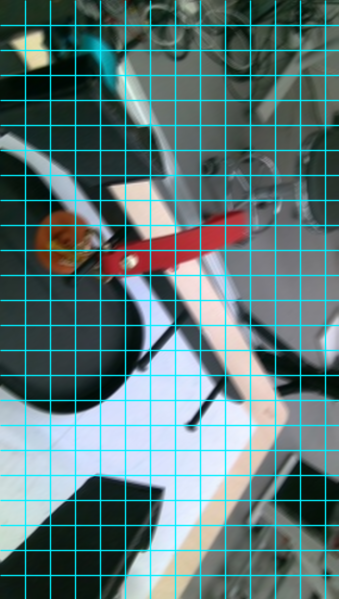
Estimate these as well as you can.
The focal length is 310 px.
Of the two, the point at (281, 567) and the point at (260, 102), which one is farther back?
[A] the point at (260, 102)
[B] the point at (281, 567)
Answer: [B]
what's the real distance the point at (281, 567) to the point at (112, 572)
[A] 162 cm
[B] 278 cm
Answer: [B]
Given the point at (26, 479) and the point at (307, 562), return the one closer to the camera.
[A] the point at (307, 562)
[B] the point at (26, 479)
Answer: [B]
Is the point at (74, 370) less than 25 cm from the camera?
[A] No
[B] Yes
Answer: [A]
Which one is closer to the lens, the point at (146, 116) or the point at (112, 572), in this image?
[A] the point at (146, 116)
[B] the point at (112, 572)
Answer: [B]
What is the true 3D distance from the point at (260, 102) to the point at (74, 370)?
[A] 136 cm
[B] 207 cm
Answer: [A]
